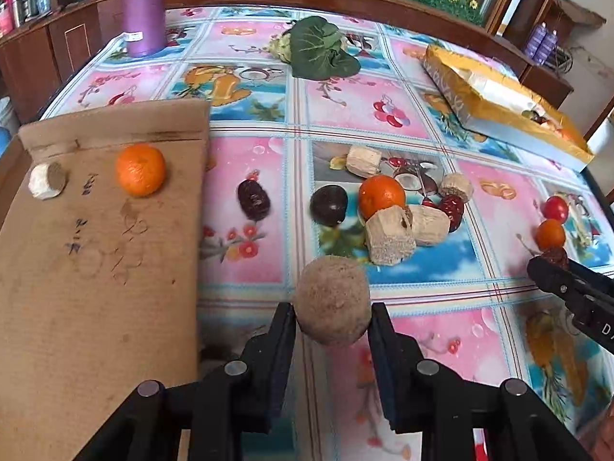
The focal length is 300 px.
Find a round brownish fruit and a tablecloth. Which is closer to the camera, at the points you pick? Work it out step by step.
Round brownish fruit: at (332, 300), depth ~ 10.3 cm
Tablecloth: at (256, 121), depth ~ 24.1 cm
Depths: 10.3 < 24.1
Closer: round brownish fruit
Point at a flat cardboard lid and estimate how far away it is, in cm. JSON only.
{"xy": [93, 246], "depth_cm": 14.4}
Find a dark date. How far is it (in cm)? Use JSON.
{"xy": [254, 198], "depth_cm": 17.8}
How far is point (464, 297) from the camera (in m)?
0.189
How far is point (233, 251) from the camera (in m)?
0.173
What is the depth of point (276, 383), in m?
0.075
